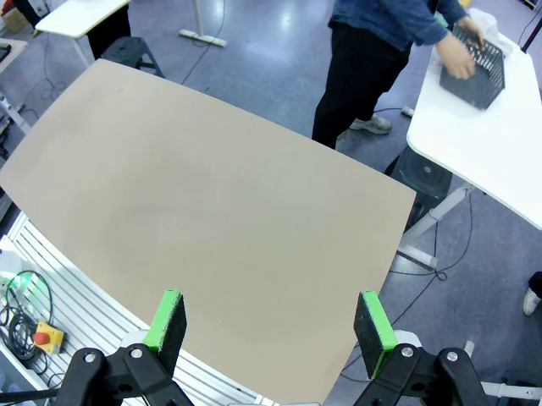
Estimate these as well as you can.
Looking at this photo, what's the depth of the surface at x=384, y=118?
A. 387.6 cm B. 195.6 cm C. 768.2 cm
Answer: B.
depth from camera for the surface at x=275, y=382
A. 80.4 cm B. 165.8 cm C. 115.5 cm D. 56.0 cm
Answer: D.
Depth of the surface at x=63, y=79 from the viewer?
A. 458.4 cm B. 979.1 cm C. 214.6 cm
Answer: C.
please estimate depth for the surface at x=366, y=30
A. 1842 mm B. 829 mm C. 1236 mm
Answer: B.
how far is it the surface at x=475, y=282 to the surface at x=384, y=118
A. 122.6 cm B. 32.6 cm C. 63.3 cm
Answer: A.
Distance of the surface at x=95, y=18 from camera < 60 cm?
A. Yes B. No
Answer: B.
